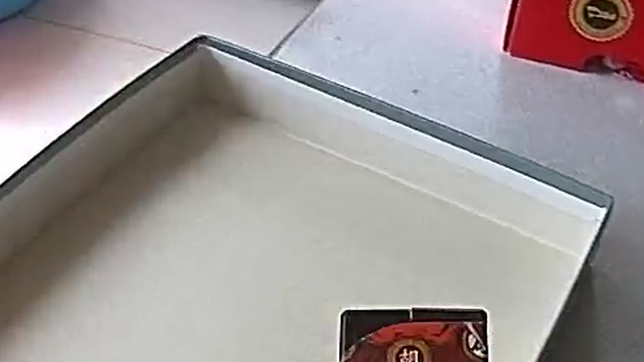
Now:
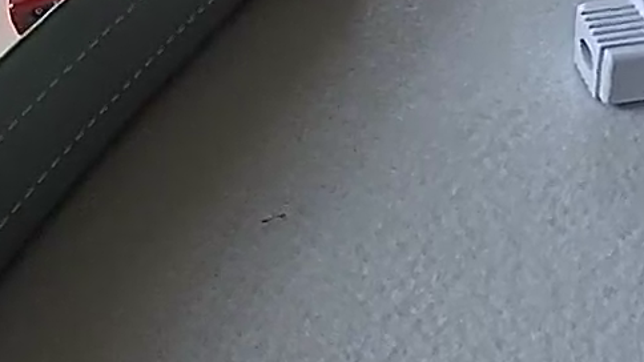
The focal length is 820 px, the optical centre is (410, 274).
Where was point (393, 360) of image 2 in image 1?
out of view
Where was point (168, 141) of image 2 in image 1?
out of view
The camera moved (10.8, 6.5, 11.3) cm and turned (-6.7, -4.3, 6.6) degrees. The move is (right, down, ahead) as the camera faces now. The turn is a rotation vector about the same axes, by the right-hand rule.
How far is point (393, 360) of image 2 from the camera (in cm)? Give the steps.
Same point in image 1: out of view, so can't triangulate
Depth by eye: about 13.1 cm
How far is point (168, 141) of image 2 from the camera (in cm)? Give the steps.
Same point in image 1: out of view, so can't triangulate
Depth by eye: about 16.0 cm
